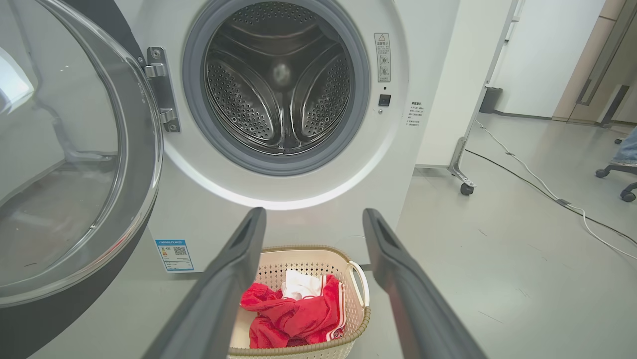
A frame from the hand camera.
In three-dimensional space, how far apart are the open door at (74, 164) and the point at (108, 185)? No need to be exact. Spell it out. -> Five centimetres
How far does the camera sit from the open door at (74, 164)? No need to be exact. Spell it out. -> Twenty-six centimetres
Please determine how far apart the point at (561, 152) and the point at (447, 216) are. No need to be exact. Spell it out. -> One hundred seventy-six centimetres
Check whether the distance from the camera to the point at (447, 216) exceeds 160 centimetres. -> No
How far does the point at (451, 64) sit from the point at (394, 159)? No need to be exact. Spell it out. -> Seventy-six centimetres
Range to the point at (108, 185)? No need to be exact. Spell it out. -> Thirty centimetres
